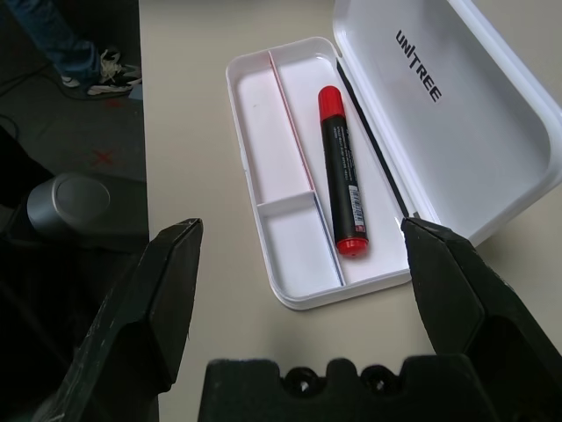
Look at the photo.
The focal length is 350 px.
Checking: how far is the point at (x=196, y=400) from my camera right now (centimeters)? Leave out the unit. 17.6
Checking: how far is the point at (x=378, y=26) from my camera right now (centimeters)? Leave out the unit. 21.4
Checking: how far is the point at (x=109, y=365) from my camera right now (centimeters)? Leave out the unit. 6.8
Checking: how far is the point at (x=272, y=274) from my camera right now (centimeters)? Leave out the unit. 19.5
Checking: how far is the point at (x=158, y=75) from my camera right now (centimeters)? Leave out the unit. 29.4
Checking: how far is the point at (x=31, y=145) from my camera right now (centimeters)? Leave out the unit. 135.5
